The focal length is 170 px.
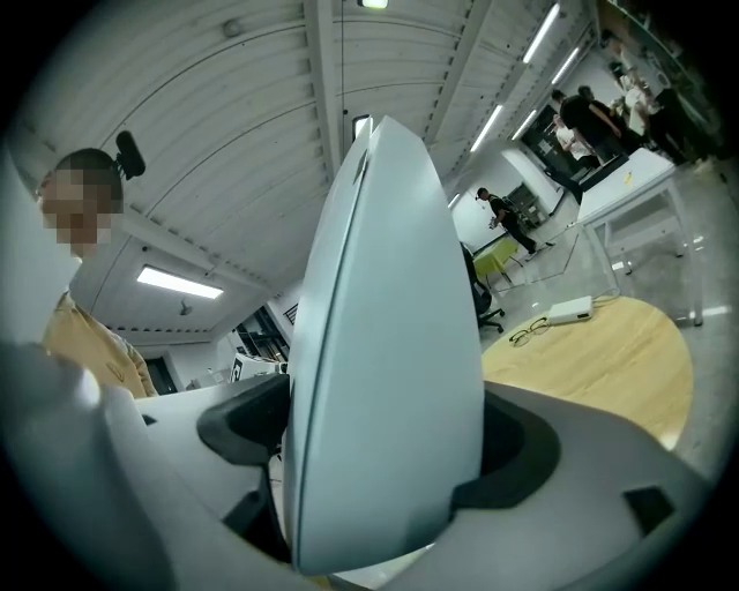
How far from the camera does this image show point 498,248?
8.524 feet

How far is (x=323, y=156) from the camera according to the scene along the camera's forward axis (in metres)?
1.791

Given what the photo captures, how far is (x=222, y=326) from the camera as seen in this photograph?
9.891ft

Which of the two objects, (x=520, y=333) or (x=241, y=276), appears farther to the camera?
(x=241, y=276)

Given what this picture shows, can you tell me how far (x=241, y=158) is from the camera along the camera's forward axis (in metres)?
1.203

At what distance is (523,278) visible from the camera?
7.424 ft

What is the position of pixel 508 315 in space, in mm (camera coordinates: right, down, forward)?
(1765, 302, 1845)

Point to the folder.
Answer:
[387, 346]

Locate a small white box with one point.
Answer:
(572, 309)

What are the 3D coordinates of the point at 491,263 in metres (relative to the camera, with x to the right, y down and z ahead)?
(2.130, -0.488, 2.649)

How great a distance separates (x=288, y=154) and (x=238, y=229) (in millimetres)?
1126

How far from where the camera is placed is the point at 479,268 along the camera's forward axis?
9.535 feet

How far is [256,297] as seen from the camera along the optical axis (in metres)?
3.294

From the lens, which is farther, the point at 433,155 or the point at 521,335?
the point at 433,155

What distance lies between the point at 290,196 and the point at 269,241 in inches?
33.20

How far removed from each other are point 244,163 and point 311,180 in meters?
0.933

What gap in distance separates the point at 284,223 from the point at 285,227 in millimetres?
102

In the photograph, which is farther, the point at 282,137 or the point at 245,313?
the point at 245,313

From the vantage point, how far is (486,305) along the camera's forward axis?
68.59 inches

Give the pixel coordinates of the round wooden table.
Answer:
(601, 352)
